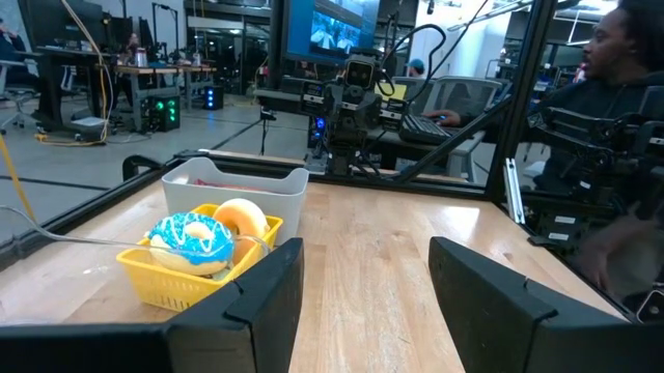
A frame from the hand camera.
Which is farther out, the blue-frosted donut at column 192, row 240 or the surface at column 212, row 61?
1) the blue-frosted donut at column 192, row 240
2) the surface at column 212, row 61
2
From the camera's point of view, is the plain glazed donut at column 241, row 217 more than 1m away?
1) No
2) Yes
1
